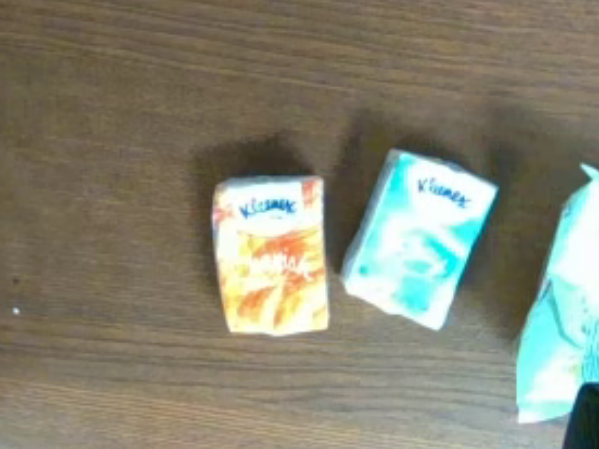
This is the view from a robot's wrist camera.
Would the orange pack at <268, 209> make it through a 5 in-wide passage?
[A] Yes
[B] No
A
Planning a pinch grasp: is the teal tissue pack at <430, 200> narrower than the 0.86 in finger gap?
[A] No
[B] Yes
A
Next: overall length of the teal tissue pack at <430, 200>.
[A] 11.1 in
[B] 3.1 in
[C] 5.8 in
B
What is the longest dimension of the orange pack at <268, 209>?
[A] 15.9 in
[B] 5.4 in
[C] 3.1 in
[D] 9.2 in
C
